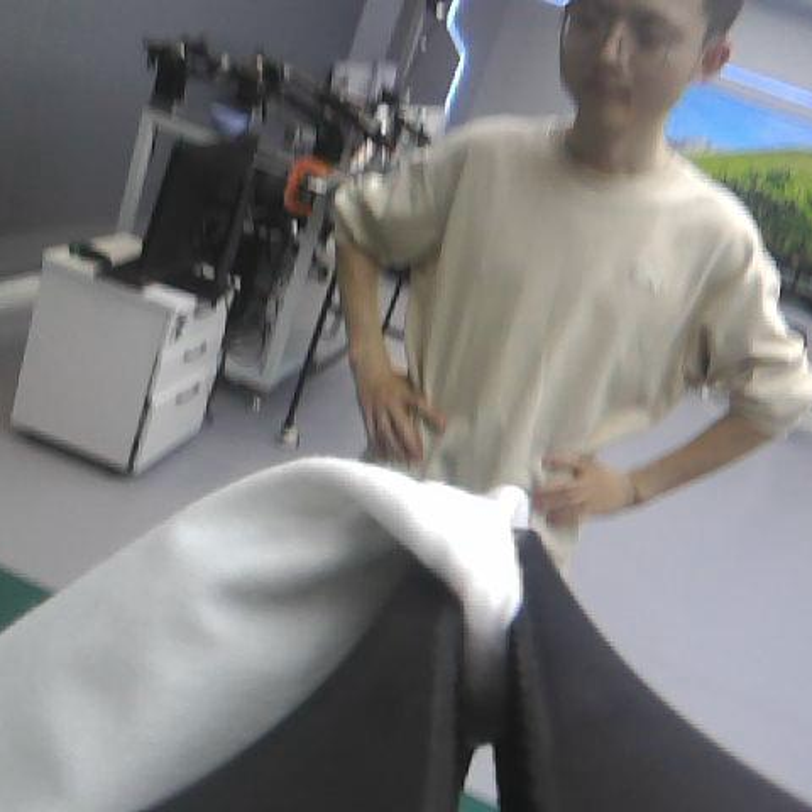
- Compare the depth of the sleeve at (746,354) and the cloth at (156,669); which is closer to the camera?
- the cloth
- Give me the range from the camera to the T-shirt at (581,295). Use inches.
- 39.7 in
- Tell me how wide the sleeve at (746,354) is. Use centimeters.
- 12.4 cm
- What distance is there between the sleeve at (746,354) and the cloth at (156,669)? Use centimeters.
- 100.7 cm
